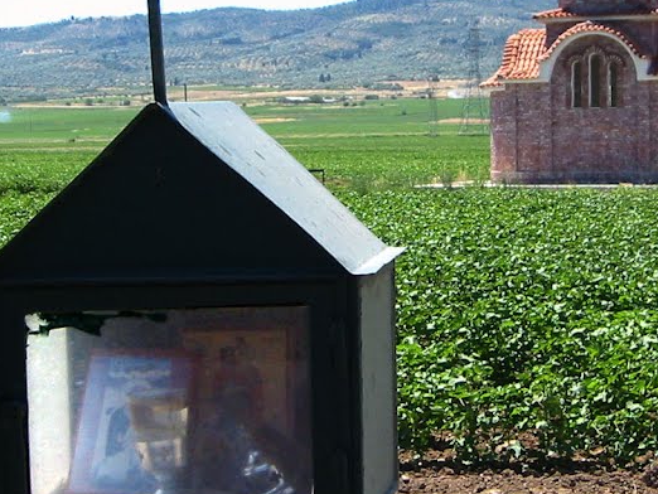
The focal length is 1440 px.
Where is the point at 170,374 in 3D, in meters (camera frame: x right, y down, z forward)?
(-0.40, 0.33, 3.72)

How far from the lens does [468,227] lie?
2655 cm

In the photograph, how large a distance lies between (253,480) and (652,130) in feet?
136

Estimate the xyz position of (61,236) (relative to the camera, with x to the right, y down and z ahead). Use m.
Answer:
(-0.68, -0.03, 3.68)

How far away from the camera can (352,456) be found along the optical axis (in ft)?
11.7

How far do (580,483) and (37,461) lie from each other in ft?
18.9

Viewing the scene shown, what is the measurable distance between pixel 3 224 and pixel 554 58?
20.2m

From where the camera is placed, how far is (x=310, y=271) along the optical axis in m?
3.56

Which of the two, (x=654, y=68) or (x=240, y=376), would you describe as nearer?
(x=240, y=376)

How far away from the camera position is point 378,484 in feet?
12.8

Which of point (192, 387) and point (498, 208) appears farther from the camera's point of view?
point (498, 208)

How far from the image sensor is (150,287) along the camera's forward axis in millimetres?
3599

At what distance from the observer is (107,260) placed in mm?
3673

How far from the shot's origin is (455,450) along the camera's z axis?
31.9 ft

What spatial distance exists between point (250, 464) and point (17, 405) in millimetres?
605

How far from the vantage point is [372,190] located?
141ft

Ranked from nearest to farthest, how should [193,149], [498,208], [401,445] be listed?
[193,149], [401,445], [498,208]

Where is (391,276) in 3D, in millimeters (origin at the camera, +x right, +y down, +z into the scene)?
(182, 86, 4195)

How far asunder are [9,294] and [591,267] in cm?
1578

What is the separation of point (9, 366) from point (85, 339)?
21 cm

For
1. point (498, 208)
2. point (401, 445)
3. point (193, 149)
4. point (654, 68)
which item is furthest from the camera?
point (654, 68)

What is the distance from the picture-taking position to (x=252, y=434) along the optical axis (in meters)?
3.71
